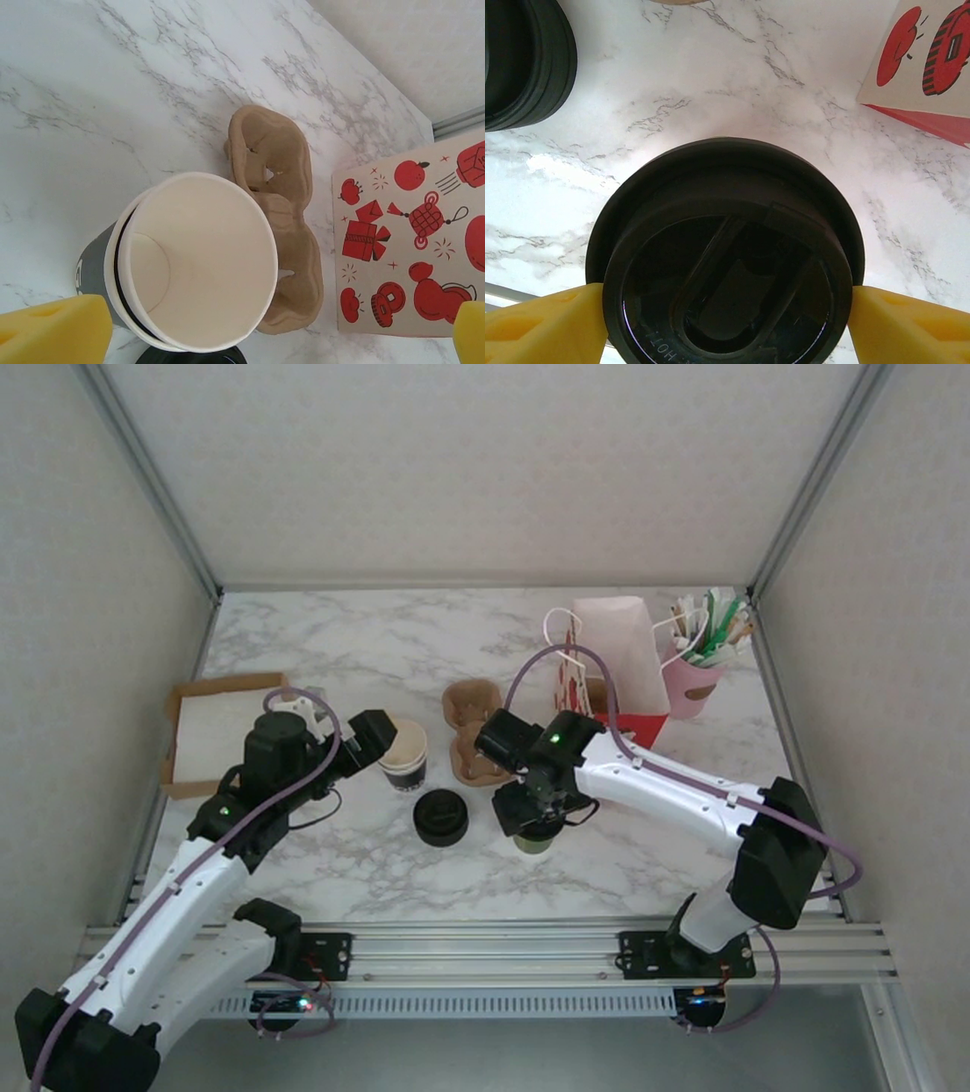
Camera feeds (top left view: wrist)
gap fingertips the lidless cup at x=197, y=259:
158mm
